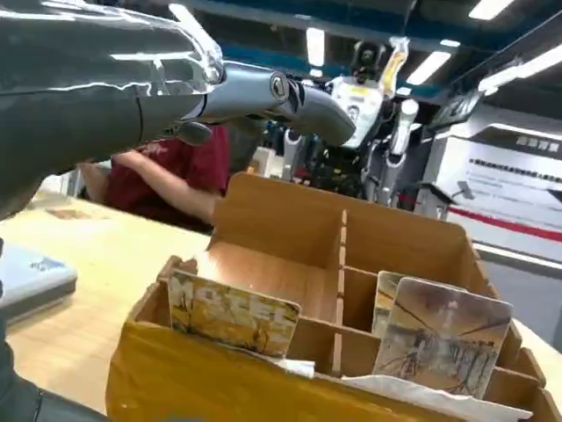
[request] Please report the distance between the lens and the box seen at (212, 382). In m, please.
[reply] Around 0.168m.
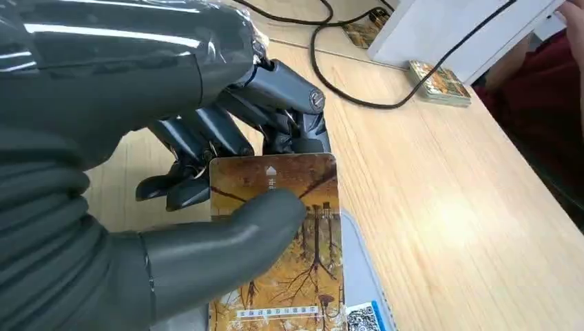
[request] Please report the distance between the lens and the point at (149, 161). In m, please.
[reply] Around 0.193m.
